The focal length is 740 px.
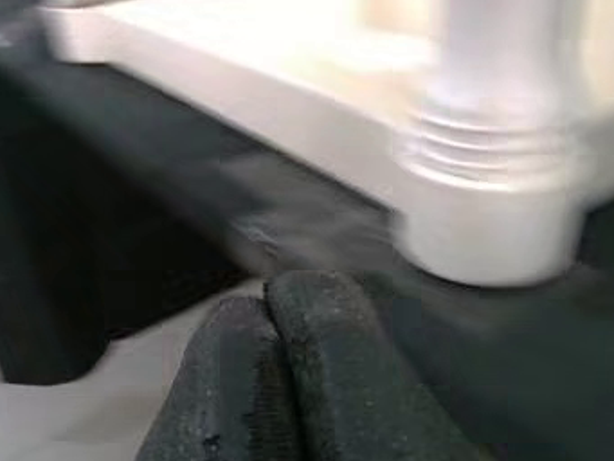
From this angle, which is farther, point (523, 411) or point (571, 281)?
point (571, 281)

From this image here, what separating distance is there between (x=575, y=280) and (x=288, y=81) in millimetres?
150

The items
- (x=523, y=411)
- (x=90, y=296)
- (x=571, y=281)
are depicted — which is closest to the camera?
(x=523, y=411)

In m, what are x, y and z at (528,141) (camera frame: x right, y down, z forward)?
(0.064, -0.026, 0.221)

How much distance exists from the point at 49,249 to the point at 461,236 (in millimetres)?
697

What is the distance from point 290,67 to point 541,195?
0.16 m

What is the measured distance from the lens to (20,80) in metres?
0.49

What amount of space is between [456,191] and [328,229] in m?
0.07

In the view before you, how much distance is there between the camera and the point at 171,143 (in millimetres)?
368

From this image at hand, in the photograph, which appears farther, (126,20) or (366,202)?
(126,20)

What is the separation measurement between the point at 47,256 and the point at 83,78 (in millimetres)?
443

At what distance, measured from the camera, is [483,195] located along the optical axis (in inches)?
9.12

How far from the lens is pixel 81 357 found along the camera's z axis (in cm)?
94.5

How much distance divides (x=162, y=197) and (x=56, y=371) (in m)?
0.68

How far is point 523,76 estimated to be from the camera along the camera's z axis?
0.714 feet

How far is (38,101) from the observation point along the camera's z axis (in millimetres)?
473

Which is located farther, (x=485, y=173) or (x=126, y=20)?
(x=126, y=20)

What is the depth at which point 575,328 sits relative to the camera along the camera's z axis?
0.735 feet

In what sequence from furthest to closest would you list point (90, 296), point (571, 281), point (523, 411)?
point (90, 296)
point (571, 281)
point (523, 411)

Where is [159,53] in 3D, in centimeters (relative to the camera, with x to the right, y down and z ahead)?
(-8.5, -10.1, 41.1)

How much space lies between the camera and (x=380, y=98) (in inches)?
12.26

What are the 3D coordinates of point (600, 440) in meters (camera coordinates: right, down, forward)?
(0.071, 0.051, 0.184)

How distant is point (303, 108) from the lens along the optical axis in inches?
12.85
